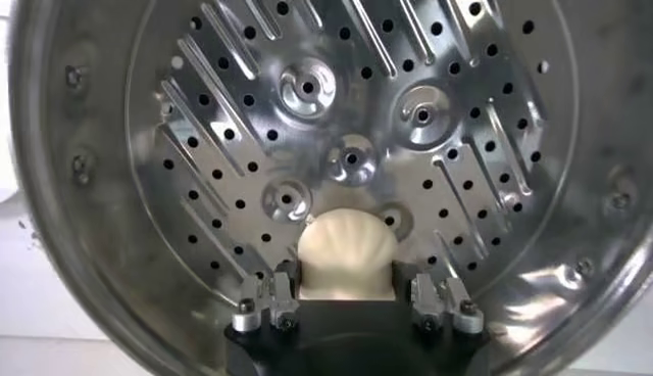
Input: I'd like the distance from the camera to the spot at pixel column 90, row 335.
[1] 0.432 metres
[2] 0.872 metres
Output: 1
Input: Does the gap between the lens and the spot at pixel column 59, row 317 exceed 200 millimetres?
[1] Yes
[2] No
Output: 1
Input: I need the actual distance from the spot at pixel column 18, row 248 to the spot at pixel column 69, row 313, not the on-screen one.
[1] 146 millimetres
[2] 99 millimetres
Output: 2
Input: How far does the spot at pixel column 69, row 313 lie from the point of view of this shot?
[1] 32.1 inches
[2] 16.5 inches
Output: 2
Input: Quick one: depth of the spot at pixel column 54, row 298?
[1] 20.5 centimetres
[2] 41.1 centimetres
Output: 2
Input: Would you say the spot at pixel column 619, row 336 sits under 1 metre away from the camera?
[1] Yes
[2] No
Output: 1
